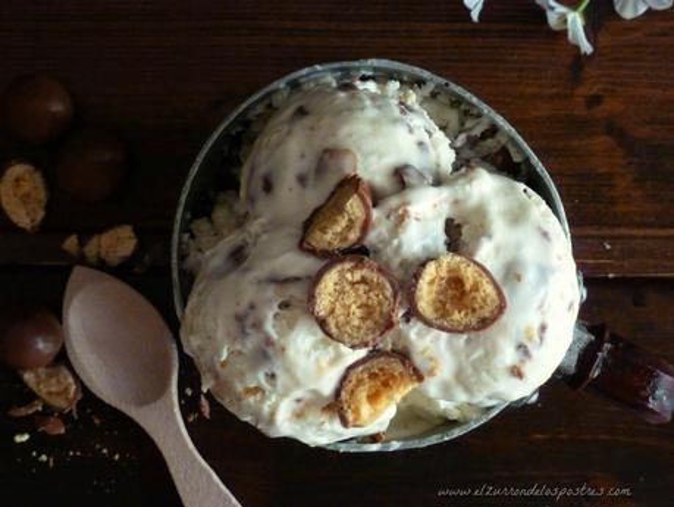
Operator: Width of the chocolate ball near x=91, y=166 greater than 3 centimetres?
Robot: No
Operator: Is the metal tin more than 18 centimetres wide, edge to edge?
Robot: No
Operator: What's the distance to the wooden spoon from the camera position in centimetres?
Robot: About 40.2 centimetres
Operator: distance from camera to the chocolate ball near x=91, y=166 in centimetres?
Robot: About 39.5 centimetres
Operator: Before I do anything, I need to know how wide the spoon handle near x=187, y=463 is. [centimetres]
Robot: About 0.8 centimetres
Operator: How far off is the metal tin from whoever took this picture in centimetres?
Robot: About 37.0 centimetres
